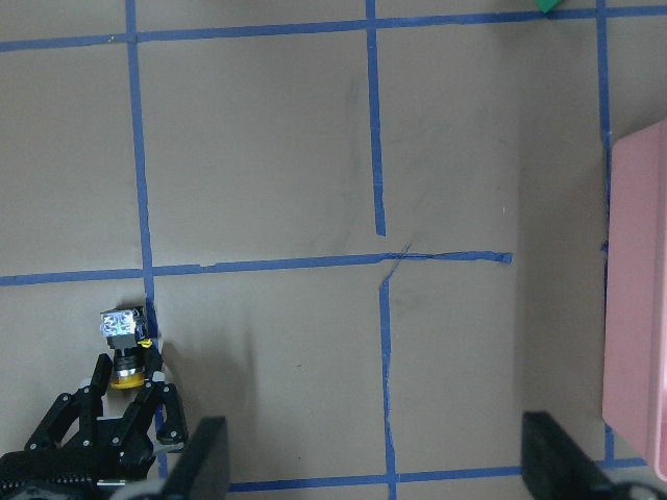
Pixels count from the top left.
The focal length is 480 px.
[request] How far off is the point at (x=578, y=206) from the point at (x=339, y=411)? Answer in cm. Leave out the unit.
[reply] 33.2
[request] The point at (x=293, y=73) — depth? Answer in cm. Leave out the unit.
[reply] 49.3
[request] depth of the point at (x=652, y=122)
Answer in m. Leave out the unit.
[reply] 0.501
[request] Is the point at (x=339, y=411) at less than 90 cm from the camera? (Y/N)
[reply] Y
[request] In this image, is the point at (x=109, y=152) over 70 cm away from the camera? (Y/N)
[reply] N
